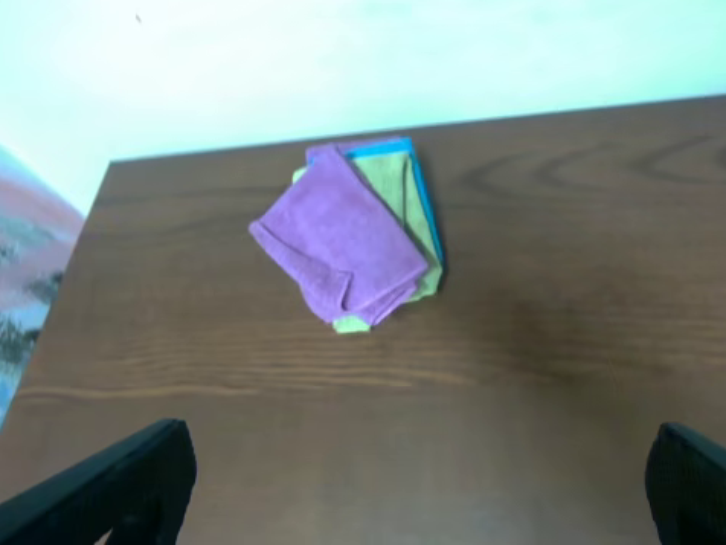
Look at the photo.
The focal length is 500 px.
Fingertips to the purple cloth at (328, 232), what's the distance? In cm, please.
I estimate 39.8 centimetres.
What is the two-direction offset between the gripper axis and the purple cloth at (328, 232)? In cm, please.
Move the gripper 8.4 centimetres left and 10.5 centimetres down.
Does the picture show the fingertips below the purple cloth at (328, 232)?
Yes.
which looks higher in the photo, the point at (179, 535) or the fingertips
The fingertips are higher in the photo.
